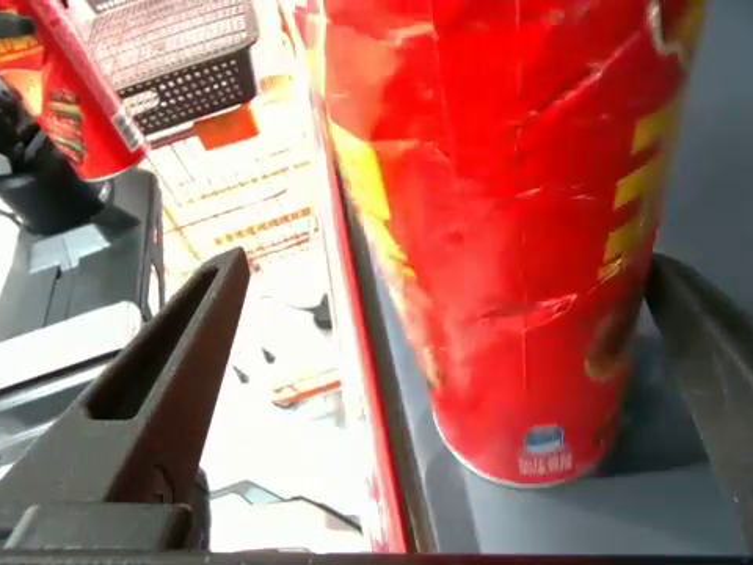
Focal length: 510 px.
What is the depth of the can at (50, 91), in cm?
39.2
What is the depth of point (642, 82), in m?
0.076
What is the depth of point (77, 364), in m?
0.396
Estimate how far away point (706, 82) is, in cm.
29.4
